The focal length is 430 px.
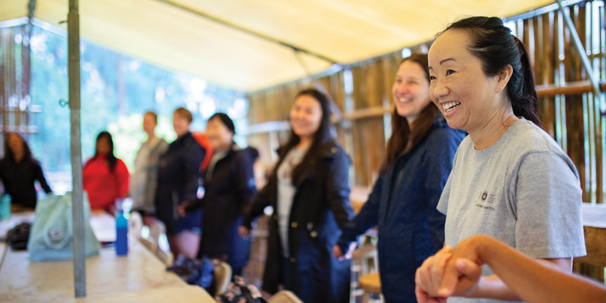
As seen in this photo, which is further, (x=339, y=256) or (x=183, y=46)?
(x=183, y=46)

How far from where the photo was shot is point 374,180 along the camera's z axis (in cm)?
511

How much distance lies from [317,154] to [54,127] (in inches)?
265

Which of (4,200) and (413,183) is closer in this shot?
(413,183)

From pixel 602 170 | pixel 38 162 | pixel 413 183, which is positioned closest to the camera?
pixel 413 183

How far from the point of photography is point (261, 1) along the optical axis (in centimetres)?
411

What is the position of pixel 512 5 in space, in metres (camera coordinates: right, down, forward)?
(1.60, -1.11, 3.28)

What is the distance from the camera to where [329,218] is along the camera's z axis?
2698mm

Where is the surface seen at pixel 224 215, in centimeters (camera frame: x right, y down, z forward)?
(-63, 52, 347)

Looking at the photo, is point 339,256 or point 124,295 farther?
point 339,256

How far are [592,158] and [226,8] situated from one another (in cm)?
359

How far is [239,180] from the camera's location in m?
3.53

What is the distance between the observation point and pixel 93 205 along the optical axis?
190 inches

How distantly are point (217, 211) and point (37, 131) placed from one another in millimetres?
5801

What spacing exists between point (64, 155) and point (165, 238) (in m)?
2.85

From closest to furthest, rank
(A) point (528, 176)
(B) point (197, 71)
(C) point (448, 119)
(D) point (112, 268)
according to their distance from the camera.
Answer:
(A) point (528, 176), (C) point (448, 119), (D) point (112, 268), (B) point (197, 71)

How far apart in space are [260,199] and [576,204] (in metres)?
2.45

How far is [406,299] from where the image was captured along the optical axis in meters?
1.79

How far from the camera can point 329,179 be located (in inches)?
103

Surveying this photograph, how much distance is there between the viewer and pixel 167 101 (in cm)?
899

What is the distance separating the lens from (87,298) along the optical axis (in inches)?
69.1

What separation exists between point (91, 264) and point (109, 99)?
270 inches

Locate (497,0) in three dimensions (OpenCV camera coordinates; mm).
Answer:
(1442, -1120, 3181)
